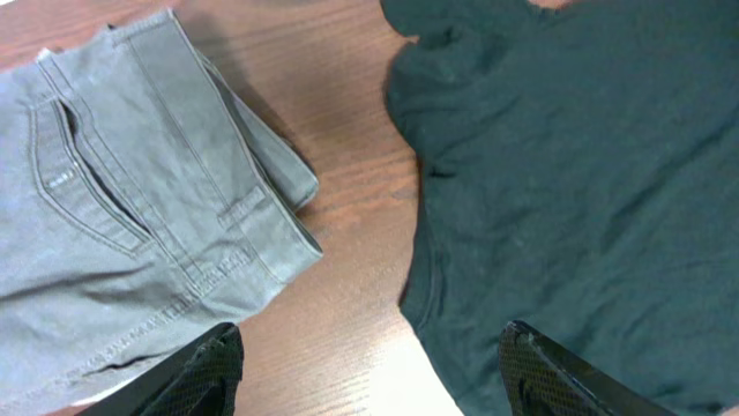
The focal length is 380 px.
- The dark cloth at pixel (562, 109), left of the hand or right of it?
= right
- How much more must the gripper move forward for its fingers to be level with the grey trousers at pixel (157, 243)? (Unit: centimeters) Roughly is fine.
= 15
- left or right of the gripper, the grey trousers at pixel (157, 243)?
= left
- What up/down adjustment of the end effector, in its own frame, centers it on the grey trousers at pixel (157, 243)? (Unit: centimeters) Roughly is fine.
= down by 7
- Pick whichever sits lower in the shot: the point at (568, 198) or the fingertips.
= the fingertips
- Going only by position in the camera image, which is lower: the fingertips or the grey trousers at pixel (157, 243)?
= the fingertips
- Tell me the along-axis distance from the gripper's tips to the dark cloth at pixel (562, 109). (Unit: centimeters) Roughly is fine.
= 28
